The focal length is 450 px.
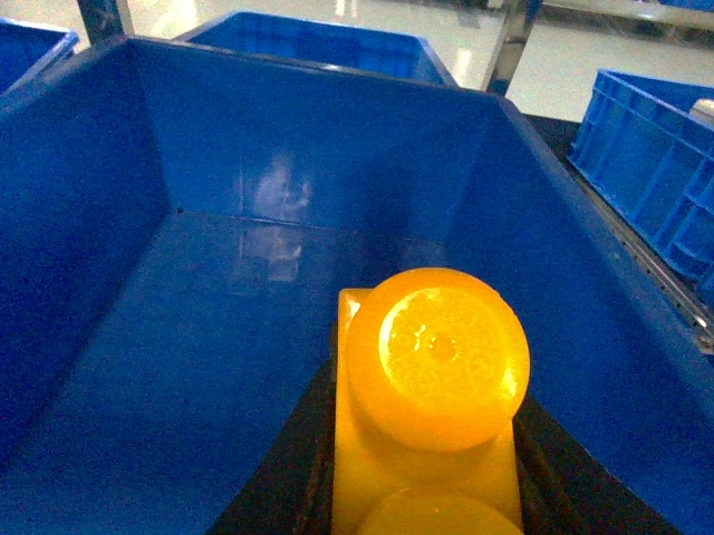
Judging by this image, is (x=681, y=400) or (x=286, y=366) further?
(x=286, y=366)

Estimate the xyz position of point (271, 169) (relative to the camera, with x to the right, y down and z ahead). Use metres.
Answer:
(-0.097, -0.110, 0.460)

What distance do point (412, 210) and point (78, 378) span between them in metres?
0.338

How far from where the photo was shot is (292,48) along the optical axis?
30.99 inches

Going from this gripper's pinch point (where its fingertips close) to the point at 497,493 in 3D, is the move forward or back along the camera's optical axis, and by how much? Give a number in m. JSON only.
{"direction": "back", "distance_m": 0.029}

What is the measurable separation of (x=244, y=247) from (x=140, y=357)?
0.155m

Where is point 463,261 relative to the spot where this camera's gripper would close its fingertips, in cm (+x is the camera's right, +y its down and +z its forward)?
(8.7, -3.8, 34.2)

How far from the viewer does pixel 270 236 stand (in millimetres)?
475

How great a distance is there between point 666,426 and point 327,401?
0.162 m

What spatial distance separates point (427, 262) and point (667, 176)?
0.394m

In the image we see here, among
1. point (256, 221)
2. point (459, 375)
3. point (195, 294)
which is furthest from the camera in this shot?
point (256, 221)

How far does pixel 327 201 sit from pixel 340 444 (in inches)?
16.64

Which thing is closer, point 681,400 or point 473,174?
point 681,400

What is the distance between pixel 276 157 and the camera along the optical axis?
0.452m

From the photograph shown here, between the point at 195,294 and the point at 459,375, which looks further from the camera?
the point at 195,294

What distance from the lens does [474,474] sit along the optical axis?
7.1 cm

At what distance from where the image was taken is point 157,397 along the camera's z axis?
0.322 meters

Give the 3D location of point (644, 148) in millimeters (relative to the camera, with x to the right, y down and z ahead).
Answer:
(417, -193, 666)

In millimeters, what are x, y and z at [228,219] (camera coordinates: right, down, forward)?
(-151, -64, 489)

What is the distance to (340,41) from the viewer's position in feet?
2.558

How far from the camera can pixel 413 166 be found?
456 millimetres

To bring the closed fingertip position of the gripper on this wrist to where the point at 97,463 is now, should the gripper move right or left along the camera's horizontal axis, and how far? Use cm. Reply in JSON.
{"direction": "left", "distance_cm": 17.8}

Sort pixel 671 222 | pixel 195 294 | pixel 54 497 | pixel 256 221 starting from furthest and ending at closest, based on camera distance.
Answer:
pixel 671 222
pixel 256 221
pixel 195 294
pixel 54 497

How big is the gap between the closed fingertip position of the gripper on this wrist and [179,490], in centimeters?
24.2

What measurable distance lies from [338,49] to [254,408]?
2.226 ft

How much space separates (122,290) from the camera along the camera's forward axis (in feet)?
1.277

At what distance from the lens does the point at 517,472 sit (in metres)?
0.073
